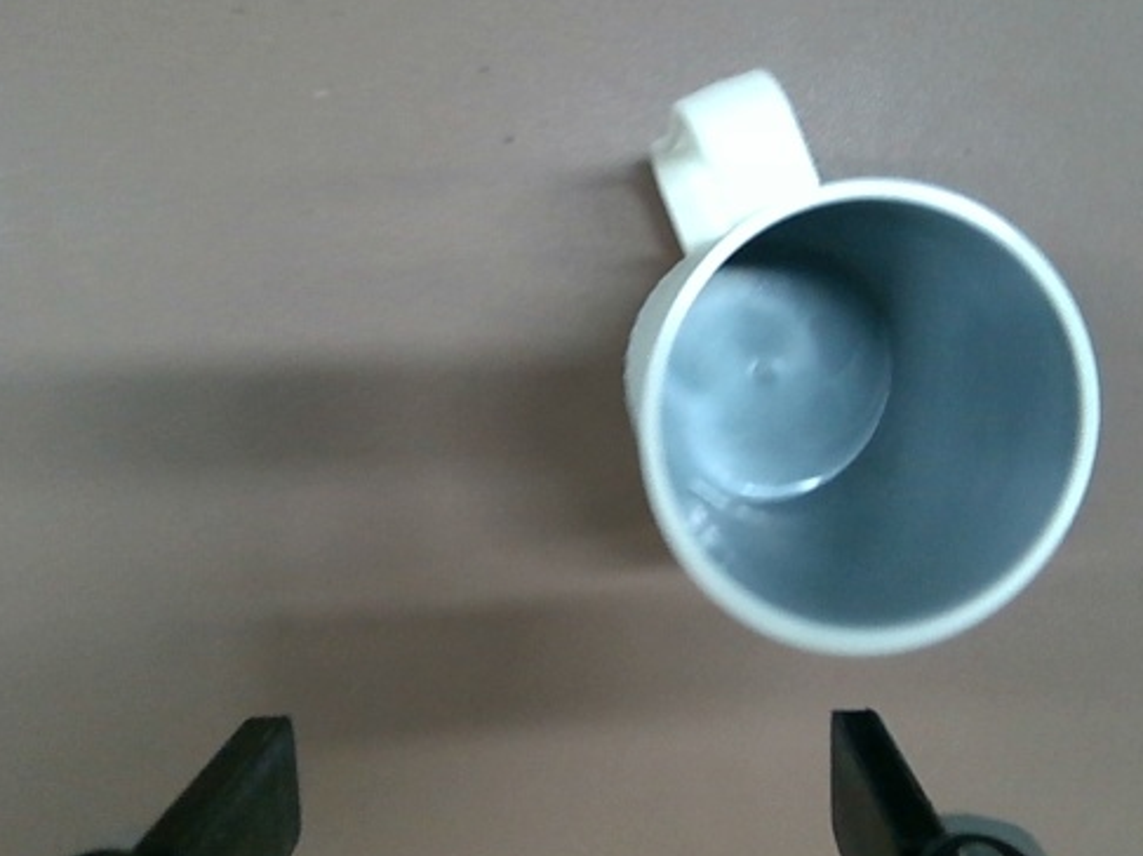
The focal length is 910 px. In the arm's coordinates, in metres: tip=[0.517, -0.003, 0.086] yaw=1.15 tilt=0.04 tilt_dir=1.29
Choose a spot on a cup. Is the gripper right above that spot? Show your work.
Cup: at (864, 398)
Where the gripper would land: (570, 572)
Error right in the image ≈ 0.076 m
Error up in the image ≈ 0.050 m
Image right, in the arm's axes = (cos(yaw), sin(yaw)) = (cos(1.15), sin(1.15)) = (0.408, 0.913)
Image up, in the arm's axes = (-sin(yaw), cos(yaw)) = (-0.913, 0.408)
Move = error right × image right + error up × image up = 0.076 × (0.408, 0.913) + 0.050 × (-0.913, 0.408) = (-0.015, 0.090) m
Goal = tip + move = (0.517, -0.003) + (-0.015, 0.090) = (0.502, 0.087) m
Distance to move = √((-0.015)² + 0.090²) = 0.091 m
Lined up (within 0.02 m)? 0.091 ≥ 0.02, so no
